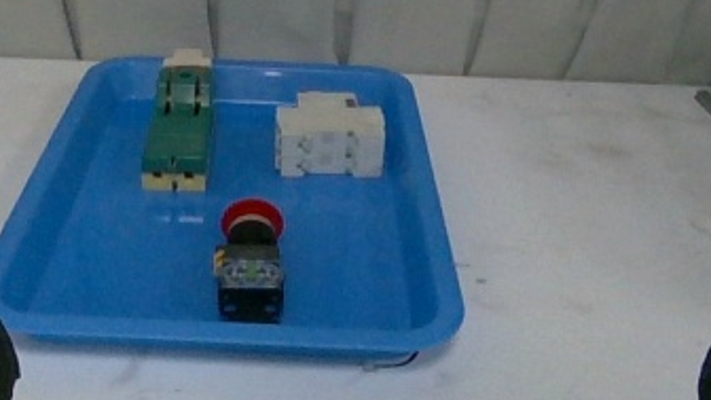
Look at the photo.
Would you say the button at (252, 263) is less than 17 cm from the gripper's fingertips? Answer yes or no. no
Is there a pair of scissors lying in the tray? No, there is not.
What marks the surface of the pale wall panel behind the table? The panel is marked by a series of dark, roughly vertical lines.
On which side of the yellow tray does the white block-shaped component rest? The tray is in fact blue, and the white component rests toward its far right side.
